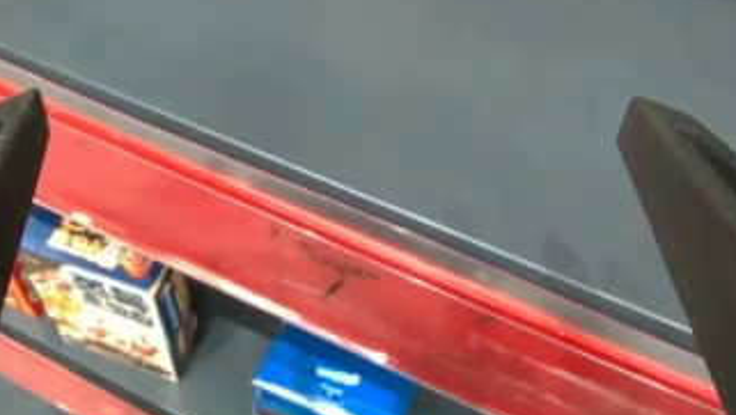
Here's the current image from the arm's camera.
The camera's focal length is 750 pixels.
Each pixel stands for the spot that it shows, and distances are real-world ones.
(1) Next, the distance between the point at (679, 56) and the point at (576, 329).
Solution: 13.2 cm
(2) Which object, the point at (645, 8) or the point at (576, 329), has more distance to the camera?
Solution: The point at (645, 8)
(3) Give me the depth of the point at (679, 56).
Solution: 30.9 cm
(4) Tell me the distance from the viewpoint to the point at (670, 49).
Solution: 30.9 cm
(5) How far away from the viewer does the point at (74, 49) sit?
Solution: 26.8 cm
